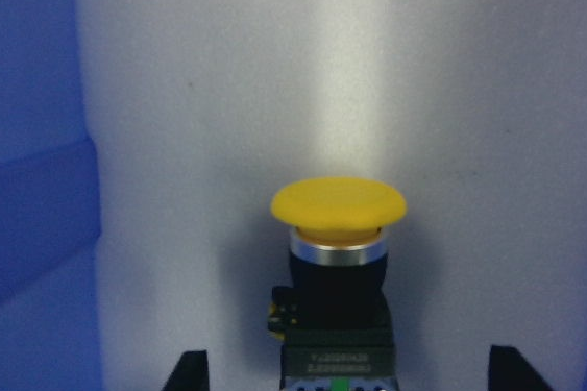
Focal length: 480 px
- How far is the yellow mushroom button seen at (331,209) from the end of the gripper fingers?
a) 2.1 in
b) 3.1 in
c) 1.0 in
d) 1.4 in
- a
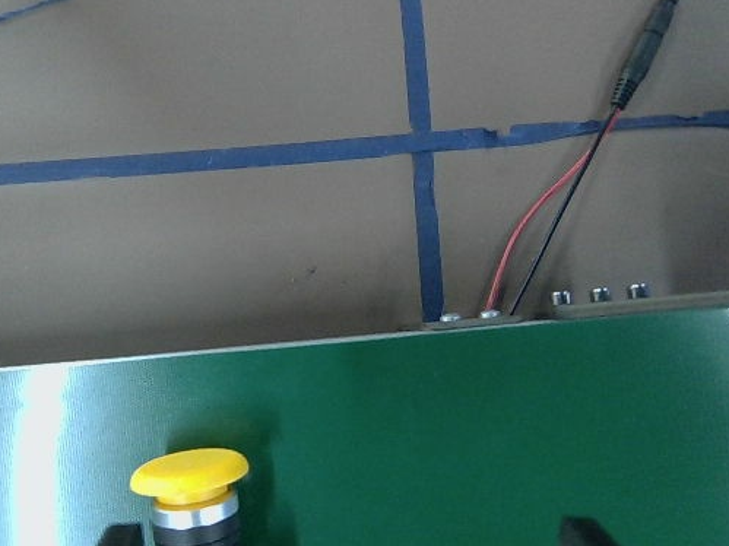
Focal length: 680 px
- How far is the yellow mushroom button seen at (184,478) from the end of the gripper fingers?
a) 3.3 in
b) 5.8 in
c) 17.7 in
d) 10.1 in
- a
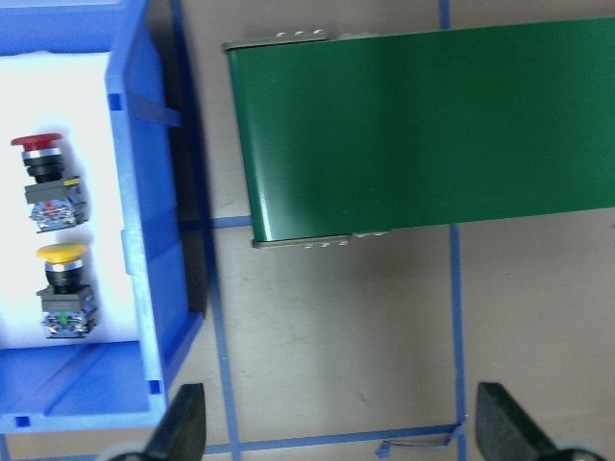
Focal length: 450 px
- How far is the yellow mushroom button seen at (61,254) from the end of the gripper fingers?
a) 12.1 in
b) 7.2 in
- a
